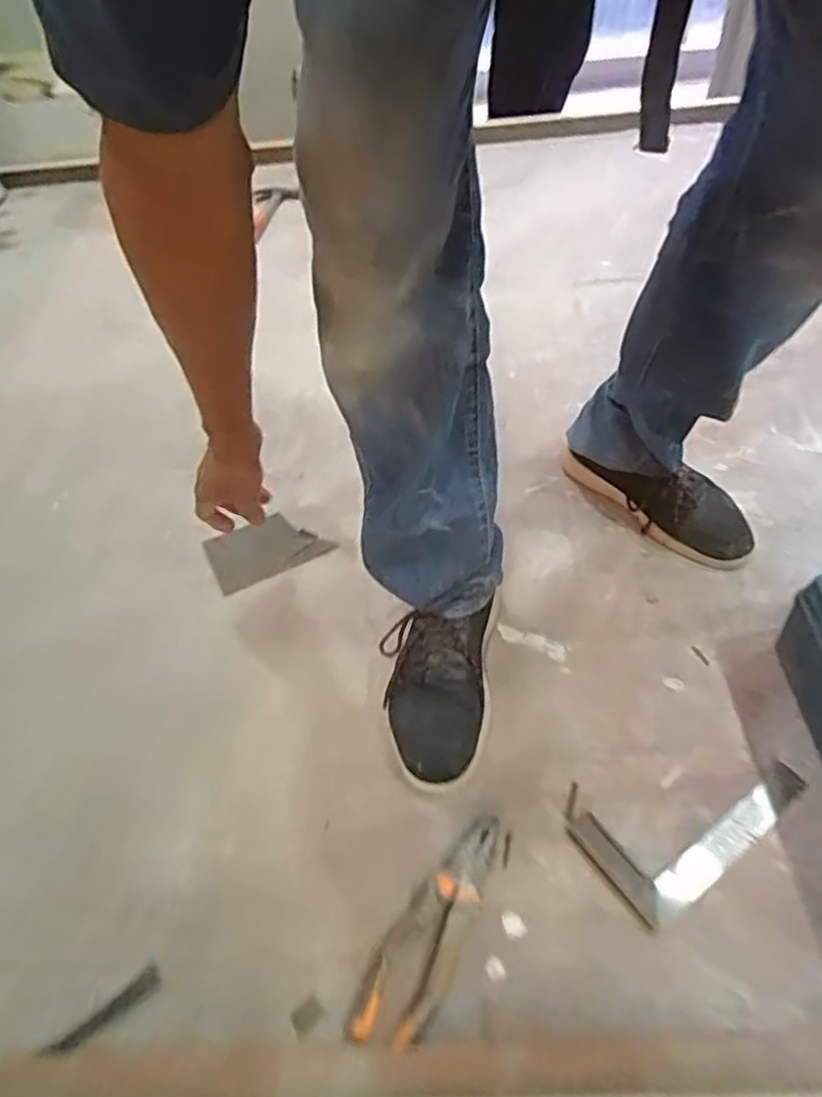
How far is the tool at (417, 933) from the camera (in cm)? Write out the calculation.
Opposite edges: (481, 815), (377, 1047)
Real size across the view ≈ 21.1 cm
Size in the image = √((481 - 377)² + (1047 - 815)²) = 254 px
Focal length ≈ 670 px
Distance = focal length · real size / size in the image = 670 · 21.1 / 254 = 55.7 cm
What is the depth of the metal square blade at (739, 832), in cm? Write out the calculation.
Opposite edges: (659, 909), (800, 777)
Real size across the view ≈ 17.1 cm
Size in the image = √((800 - 659)² + (909 - 777)²) = 193 px
Distance = focal length · real size / size in the image = 670 · 17.1 / 193 = 59.4 cm
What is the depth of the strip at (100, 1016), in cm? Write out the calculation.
Opposite edges: (42, 1056), (157, 966)
Real size across the view ≈ 11.5 cm
Size in the image = √((157 - 42)² + (1056 - 966)²) = 146 px
Distance = focal length · real size / size in the image = 670 · 11.5 / 146 = 52.8 cm
